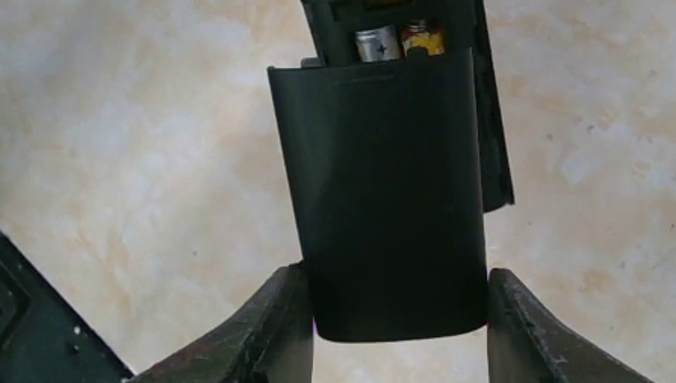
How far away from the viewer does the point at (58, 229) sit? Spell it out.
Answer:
Sixteen inches
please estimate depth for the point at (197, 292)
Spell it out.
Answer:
Fifteen inches
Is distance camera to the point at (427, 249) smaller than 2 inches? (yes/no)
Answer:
No
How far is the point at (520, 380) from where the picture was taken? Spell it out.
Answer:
Four inches
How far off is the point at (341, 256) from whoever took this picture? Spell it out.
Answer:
Five inches
